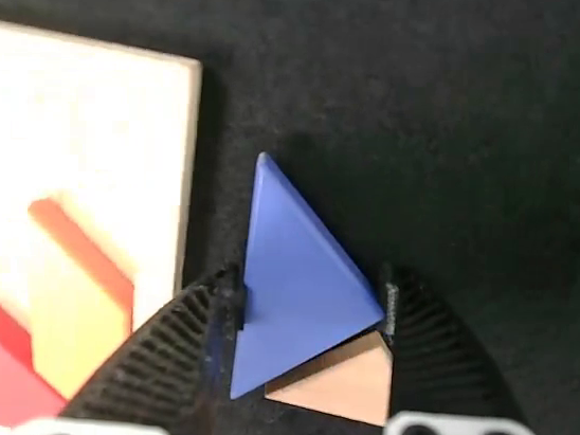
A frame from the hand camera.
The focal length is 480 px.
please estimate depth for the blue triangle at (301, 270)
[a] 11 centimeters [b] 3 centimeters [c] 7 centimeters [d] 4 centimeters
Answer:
a
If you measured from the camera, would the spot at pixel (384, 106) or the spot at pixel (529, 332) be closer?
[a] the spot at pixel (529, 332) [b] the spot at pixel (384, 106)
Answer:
b
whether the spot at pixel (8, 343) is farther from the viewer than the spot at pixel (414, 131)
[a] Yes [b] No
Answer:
a
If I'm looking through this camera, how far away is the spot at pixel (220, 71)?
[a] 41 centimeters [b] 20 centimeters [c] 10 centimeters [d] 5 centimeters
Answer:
c
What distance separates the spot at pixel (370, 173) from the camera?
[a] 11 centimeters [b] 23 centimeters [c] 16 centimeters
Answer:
a
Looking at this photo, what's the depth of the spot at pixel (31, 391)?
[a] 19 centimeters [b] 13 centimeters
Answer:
b
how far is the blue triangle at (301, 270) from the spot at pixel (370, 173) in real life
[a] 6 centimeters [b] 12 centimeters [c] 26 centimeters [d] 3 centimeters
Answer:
d
